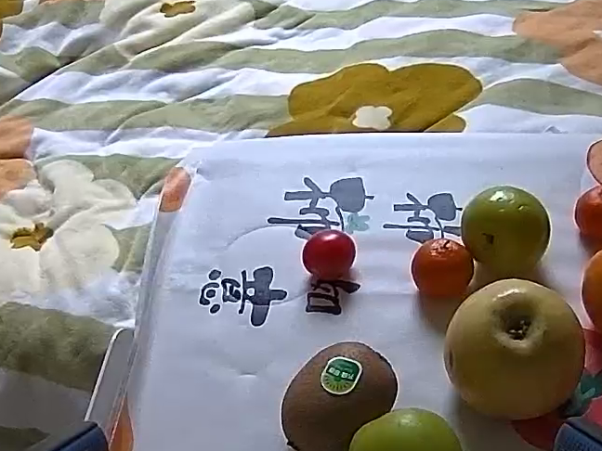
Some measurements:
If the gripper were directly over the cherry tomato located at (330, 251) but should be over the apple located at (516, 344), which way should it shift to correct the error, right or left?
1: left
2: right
2

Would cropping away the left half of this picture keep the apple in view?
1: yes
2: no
1

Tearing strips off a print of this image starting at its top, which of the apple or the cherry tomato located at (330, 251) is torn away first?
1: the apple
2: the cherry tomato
2

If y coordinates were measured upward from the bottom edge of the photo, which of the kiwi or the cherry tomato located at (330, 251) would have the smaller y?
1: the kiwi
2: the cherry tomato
1

